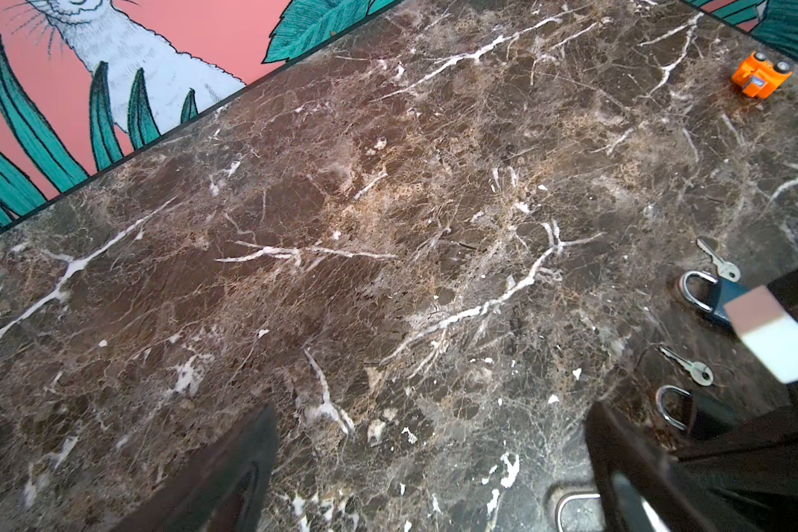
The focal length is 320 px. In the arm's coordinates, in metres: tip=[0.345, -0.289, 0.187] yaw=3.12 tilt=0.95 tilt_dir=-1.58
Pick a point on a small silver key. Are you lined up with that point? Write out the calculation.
Small silver key: at (727, 268)
Going straight down, the gripper lands at: (429, 420)
Gap right in the picture ≈ 0.268 m
Gap up in the picture ≈ 0.109 m
Picture right, in the arm's axes = (cos(yaw), sin(yaw)) = (cos(3.12), sin(3.12)) = (-1.000, 0.022)
Picture up, in the arm's axes = (-sin(yaw), cos(yaw)) = (-0.022, -1.000)
Move = gap right × picture right + gap up × picture up = 0.268 × (-1.000, 0.022) + 0.109 × (-0.022, -1.000) = (-0.270, -0.103) m
New position = tip + move = (0.345, -0.289) + (-0.270, -0.103) = (0.075, -0.392) m
Distance to move = √((-0.270)² + (-0.103)²) = 0.289 m
Lined up (within 0.02 m)? 0.289 ≥ 0.02, so no
